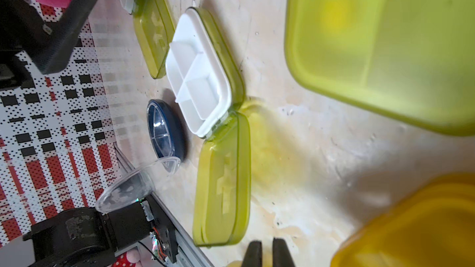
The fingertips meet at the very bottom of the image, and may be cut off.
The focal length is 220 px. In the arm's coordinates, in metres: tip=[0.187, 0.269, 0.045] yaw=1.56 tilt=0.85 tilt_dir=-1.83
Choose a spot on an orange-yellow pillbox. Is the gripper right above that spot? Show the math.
Orange-yellow pillbox: pixel (460, 264)
Going straight down, the gripper lands at: (317, 219)
Gap right in the picture ≈ 0.057 m
Gap up in the picture ≈ 0.027 m, after correcting for the viewing angle (in raw pixels, the point is below the landing spot)
Picture right, in the arm's axes = (cos(yaw), sin(yaw)) = (cos(1.56), sin(1.56)) = (0.011, 1.000)
Picture up, in the arm's axes = (-sin(yaw), cos(yaw)) = (-1.000, 0.011)
Move = gap right · picture right + gap up · picture up = 0.057 · (0.011, 1.000) + 0.027 · (-1.000, 0.011) = (-0.026, 0.057) m
New position = tip + move = (0.187, 0.269) + (-0.026, 0.057) = (0.161, 0.326) m
Length of the move = √((-0.026)² + 0.057²) = 0.063 m
Lined up (within 0.02 m)? 0.063 ≥ 0.02, so no
